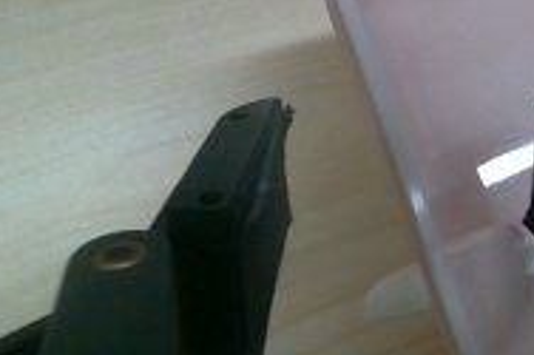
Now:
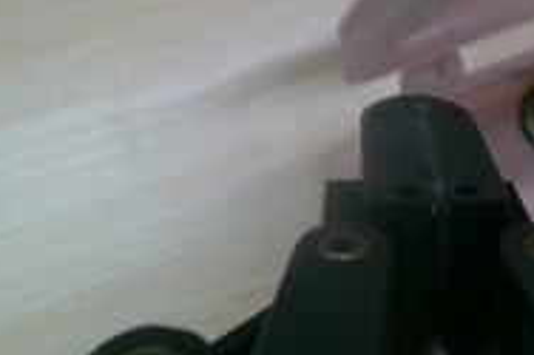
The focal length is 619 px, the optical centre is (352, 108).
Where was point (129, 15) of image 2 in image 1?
[77, 220]
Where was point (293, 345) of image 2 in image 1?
on the gripper
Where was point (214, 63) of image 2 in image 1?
hidden
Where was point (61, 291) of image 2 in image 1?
out of view
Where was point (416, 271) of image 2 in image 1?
on the gripper
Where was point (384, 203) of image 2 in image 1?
on the gripper
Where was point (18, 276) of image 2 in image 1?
out of view
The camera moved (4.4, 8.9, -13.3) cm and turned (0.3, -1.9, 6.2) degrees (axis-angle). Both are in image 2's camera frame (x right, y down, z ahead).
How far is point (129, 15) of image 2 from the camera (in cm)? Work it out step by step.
In image 1: (77, 220)
Lens distortion: small
With the camera's turn undone = (77, 220) rotated by (-0.3, 1.9, -6.2) degrees = (115, 249)
Shift in y = 249 - 15 = 234 px
Pixels from centre = 249 - 108 = 141 px
Depth = (focal length × move down - pixels from centre × move ahead) / shift = (619 × 8.9 - 141 × (-13.3)) / 234 = (5509.1 - (-1875.3)) / 234 = 7384.4 / 234 = 31.6 cm
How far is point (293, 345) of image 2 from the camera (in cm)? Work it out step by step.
In image 1: it moves with the camera, so can't triangulate
Depth ≈ 5.8 cm
